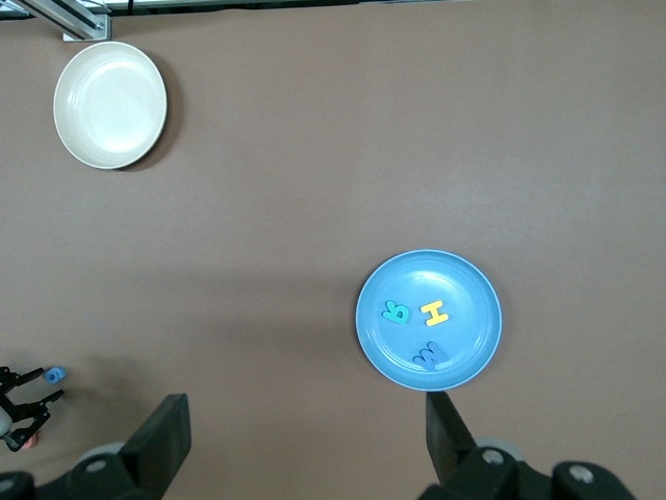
### what is the distance from camera to the empty cream plate at [109, 103] minus the distance to the blue plate at [468, 296]
In cm, please. Roughly is fine.
~9 cm.

